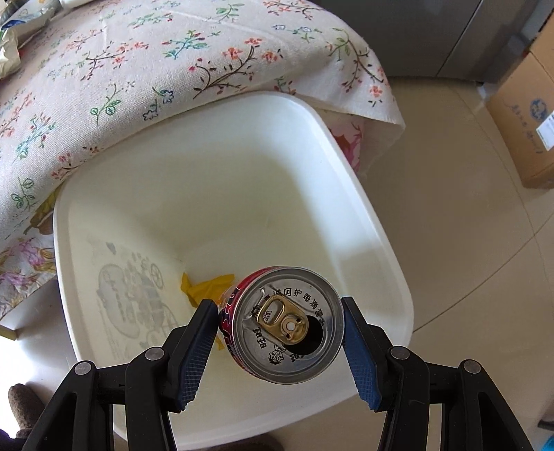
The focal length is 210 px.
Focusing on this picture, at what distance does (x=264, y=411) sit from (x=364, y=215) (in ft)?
0.469

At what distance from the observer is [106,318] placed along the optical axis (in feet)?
0.540

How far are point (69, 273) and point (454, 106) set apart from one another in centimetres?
89.9

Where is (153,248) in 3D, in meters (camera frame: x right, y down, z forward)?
(-0.163, 0.019, 0.303)

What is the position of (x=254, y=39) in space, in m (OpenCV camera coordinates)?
(-0.015, -0.126, 0.127)

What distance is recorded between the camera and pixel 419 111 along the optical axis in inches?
20.01

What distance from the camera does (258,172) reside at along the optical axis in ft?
0.859

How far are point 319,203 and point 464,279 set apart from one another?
1.382 ft

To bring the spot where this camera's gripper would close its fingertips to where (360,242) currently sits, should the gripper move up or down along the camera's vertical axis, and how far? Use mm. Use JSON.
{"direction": "up", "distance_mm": 30}

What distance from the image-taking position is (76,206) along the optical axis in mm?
157

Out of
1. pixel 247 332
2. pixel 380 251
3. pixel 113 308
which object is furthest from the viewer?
pixel 113 308

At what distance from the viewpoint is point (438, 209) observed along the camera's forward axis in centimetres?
43.8

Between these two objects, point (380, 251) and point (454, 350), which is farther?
point (454, 350)

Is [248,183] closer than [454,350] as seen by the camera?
Yes

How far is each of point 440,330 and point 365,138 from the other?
1.241 feet

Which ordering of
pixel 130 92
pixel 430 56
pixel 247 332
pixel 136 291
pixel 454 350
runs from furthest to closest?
pixel 430 56, pixel 454 350, pixel 136 291, pixel 130 92, pixel 247 332

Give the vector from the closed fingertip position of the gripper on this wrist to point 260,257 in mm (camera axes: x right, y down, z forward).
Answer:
(-26, 0, 250)

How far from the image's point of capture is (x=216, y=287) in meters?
0.362

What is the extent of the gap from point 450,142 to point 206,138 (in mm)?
607

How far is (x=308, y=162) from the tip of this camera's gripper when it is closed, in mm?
116

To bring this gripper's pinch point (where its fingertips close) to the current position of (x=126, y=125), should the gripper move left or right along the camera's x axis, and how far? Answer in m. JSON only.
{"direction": "left", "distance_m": 0.088}

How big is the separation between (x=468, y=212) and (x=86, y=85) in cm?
66.5

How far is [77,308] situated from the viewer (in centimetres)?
13.4

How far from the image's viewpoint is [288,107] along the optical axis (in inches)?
6.89

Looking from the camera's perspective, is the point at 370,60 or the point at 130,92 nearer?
the point at 130,92

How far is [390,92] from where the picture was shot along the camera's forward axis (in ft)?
0.575

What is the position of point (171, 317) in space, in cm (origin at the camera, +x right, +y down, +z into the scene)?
(-13.8, 11.1, 29.6)
